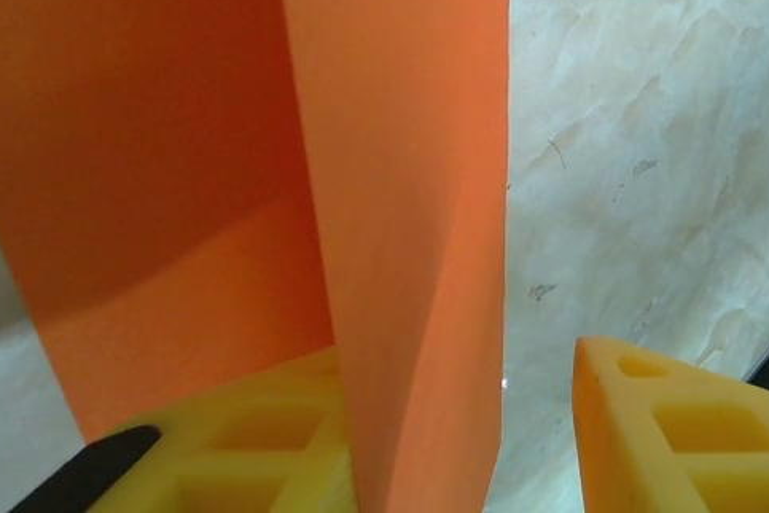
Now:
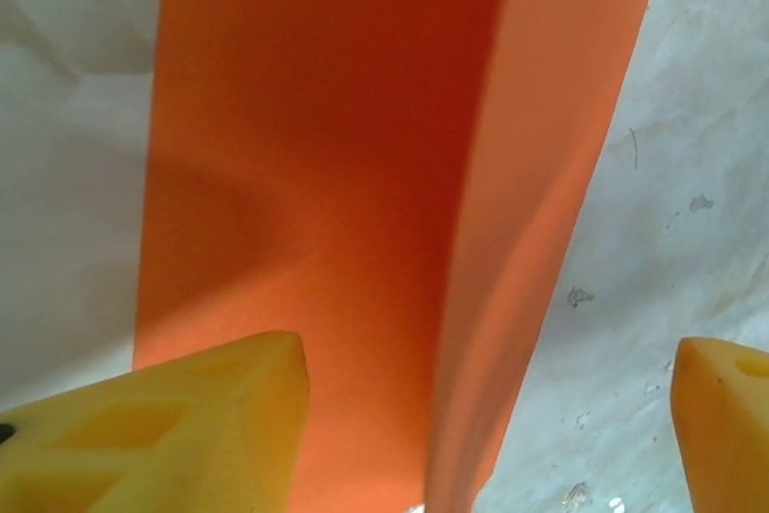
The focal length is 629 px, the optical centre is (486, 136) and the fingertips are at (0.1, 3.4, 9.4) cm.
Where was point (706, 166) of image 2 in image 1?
[639, 135]
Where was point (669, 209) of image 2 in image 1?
[612, 185]
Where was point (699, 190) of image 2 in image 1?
[638, 157]
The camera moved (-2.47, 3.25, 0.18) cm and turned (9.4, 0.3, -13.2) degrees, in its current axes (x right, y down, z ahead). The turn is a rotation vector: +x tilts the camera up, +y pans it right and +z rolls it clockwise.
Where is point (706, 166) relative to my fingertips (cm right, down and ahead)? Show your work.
In image 1: (639, 135)
Lens distortion: small
Corrected for the turn = (639, 135) rotated by (-9.4, -0.3, 13.2) degrees = (622, 274)
Disparity in y = 274 - 166 = 108 px
Pixels from centre = 274 - 136 = 138 px
Depth = (focal length * move down - pixels from centre * move ahead) / disparity = (629 * 3.25 - 138 * 0.18) / 108 = (2044.25 - 24.84) / 108 = 2019.41 / 108 = 18.7 cm
Right of the camera = (x - centre x) * depth / focal length = (706 - 486) * 18.7 / 629 = 6.5 cm
Down from the camera = (y - centre y) * depth / focal length = (166 - 136) * 18.7 / 629 = 0.9 cm
From the fingertips = (right, down, depth) - fingertips = (6.5, 0.9, 18.7) - (0.1, 3.4, 9.4) = (6.4, -2.5, 9.3) cm
Between the fingers? no
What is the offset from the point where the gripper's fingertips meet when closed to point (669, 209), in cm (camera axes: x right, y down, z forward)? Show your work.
In image 1: (612, 185)
Lens distortion: small
Corrected for the turn = (612, 185) rotated by (-9.4, -0.3, 13.2) degrees = (585, 318)
Disparity in y = 318 - 209 = 109 px
Pixels from centre = 318 - 136 = 182 px
Depth = (focal length * move down - pixels from centre * move ahead) / disparity = (629 * 3.25 - 182 * 0.18) / 109 = (2044.25 - 32.76) / 109 = 2011.49 / 109 = 18.5 cm
Right of the camera = (x - centre x) * depth / focal length = (669 - 486) * 18.5 / 629 = 5.4 cm
Down from the camera = (y - centre y) * depth / focal length = (209 - 136) * 18.5 / 629 = 2.1 cm
From the fingertips = (right, down, depth) - fingertips = (5.4, 2.1, 18.5) - (0.1, 3.4, 9.4) = (5.3, -1.3, 9.1) cm
Between the fingers? no
